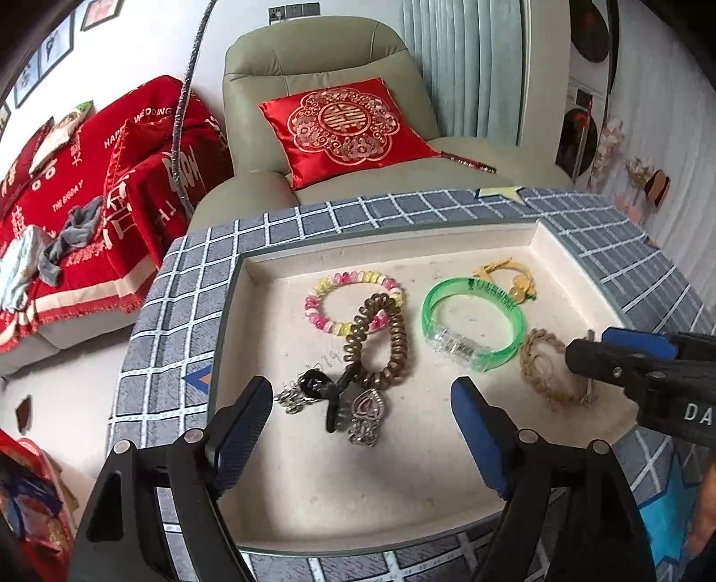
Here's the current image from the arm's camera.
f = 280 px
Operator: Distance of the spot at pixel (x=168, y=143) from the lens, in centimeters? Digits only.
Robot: 69.8
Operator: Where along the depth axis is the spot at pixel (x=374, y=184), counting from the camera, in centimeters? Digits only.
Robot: 57.9
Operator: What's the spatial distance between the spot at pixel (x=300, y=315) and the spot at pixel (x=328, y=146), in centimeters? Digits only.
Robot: 58.6
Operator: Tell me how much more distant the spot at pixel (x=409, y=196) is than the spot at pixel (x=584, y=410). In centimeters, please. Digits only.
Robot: 19.8
